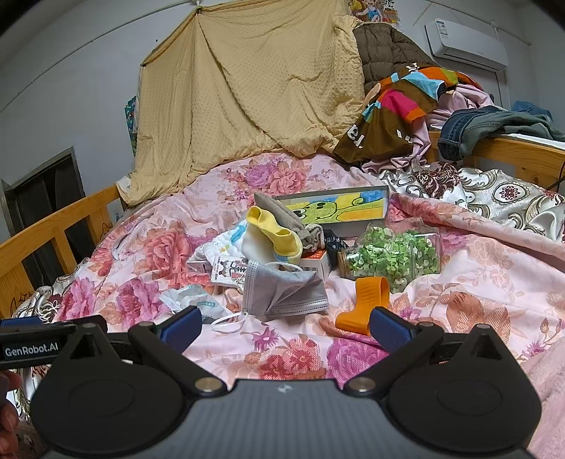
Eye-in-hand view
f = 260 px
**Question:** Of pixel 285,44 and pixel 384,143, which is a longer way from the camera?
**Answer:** pixel 285,44

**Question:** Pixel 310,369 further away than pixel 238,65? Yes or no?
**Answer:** no

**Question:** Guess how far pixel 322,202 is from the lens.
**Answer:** 75.6 centimetres

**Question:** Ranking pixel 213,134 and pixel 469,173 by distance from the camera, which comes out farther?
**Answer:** pixel 213,134

